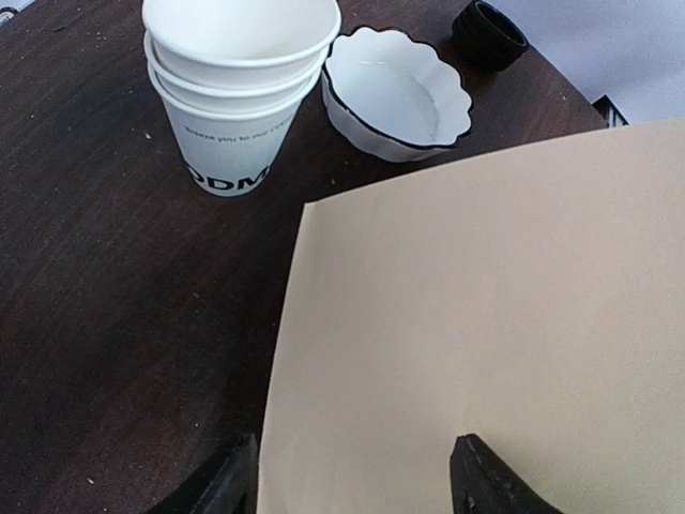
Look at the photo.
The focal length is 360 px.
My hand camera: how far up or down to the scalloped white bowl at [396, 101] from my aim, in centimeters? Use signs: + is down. -10.1
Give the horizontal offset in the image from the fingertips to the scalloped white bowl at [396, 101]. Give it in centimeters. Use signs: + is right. 3.7
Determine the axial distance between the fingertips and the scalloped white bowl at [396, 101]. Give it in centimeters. 27.9
